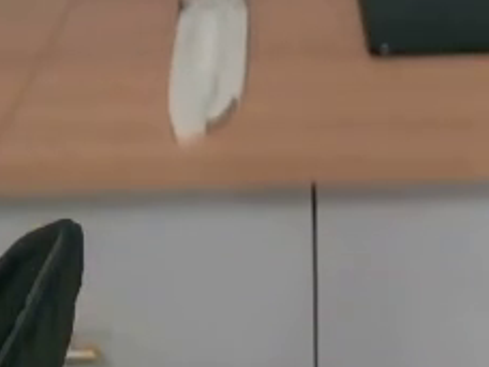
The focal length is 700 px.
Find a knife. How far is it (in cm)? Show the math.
Position in the image: (204, 35)
Edge pixels: (176, 30), (246, 39)
Apparent size = √((246 - 176)² + (39 - 30)²) = 71 px
True size ≈ 4.3 cm
Distance = focal length · true size / apparent size = 700 · 4.3 / 71 = 42.4 cm
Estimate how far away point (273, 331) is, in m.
0.436
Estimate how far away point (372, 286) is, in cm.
40.2
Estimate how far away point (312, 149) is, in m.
0.346
